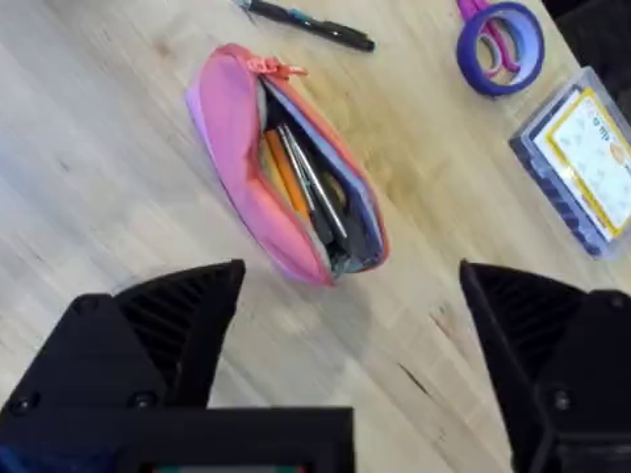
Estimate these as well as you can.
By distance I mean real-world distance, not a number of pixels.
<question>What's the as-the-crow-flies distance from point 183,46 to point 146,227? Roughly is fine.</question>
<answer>165 mm</answer>
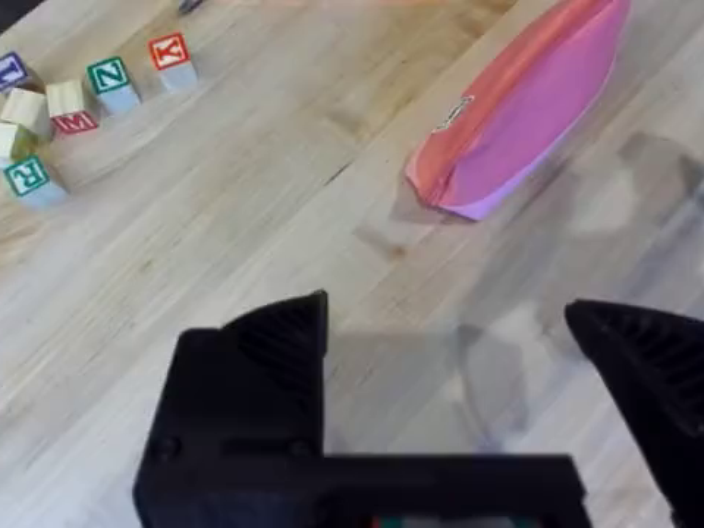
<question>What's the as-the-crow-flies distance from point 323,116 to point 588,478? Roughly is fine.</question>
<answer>358 mm</answer>
